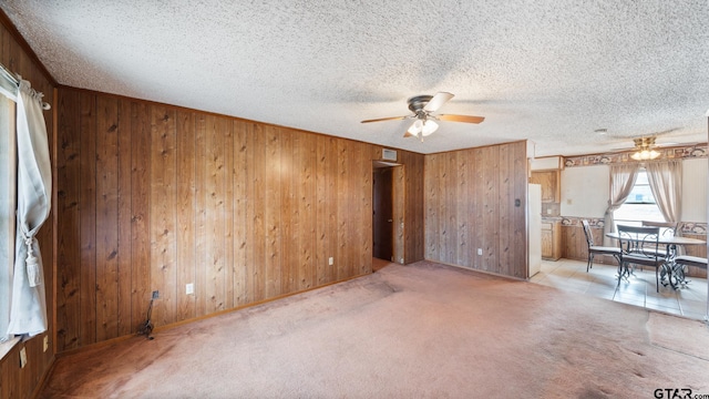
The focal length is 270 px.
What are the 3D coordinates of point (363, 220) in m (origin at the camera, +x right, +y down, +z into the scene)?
(0.17, 0.38, 4.88)

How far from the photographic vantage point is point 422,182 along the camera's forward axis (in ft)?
19.9

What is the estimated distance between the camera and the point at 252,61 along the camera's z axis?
199 centimetres

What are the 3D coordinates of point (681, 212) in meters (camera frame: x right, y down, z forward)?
(6.16, 0.24, 4.99)

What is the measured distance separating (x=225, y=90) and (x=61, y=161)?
5.19 ft

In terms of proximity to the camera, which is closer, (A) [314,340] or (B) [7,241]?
(B) [7,241]

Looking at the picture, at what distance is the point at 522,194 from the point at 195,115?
5.12m

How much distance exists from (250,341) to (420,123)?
2758 millimetres

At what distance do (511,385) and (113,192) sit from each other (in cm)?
392

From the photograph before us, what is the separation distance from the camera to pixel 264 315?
10.6 ft

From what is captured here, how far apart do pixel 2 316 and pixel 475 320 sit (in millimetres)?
3893

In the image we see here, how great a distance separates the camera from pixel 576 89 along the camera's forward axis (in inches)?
96.1

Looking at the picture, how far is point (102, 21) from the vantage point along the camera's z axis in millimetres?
1520

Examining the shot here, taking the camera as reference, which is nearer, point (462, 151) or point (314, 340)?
point (314, 340)

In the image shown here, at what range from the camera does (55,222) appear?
2316mm

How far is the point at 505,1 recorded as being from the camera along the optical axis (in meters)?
1.36

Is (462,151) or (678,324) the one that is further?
(462,151)

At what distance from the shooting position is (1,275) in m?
1.60

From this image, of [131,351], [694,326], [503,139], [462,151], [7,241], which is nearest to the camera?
[7,241]

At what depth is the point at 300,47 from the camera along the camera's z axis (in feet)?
5.90

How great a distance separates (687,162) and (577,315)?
14.5 feet

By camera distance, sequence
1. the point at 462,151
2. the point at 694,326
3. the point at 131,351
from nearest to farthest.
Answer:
the point at 131,351, the point at 694,326, the point at 462,151

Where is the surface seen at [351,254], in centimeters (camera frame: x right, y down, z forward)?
(-5, 96, 466)
